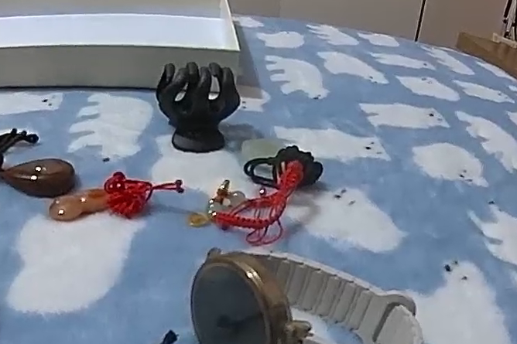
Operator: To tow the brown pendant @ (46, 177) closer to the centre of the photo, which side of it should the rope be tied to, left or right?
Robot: Right.
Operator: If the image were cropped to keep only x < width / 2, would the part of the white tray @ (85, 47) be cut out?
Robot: No.
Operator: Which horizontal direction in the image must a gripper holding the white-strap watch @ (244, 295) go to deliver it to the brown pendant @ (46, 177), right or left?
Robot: Left.
